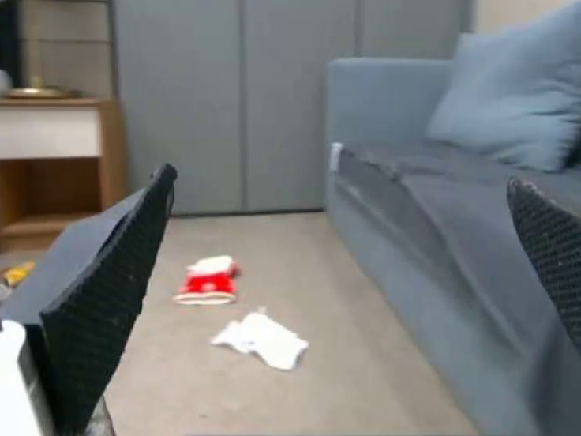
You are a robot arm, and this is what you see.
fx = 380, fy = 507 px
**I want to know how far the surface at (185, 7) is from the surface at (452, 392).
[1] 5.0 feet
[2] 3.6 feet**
[1]

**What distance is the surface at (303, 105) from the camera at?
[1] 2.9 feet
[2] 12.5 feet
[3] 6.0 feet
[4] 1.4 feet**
[3]

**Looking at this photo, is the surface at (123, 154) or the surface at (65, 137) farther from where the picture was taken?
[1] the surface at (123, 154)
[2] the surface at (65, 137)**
[1]

